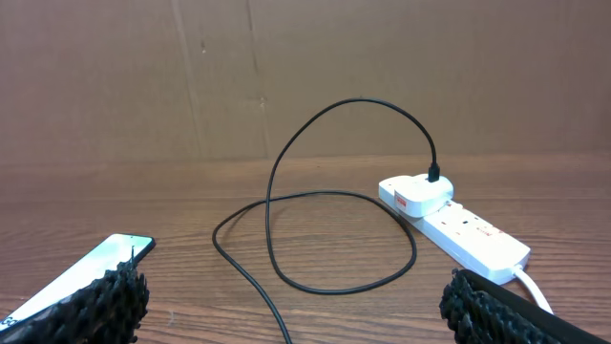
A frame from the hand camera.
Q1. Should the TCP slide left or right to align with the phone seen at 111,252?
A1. left

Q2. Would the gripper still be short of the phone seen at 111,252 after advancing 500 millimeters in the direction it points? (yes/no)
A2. no

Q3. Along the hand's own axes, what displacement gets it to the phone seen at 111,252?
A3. left by 251 millimeters, down by 192 millimeters, forward by 246 millimeters

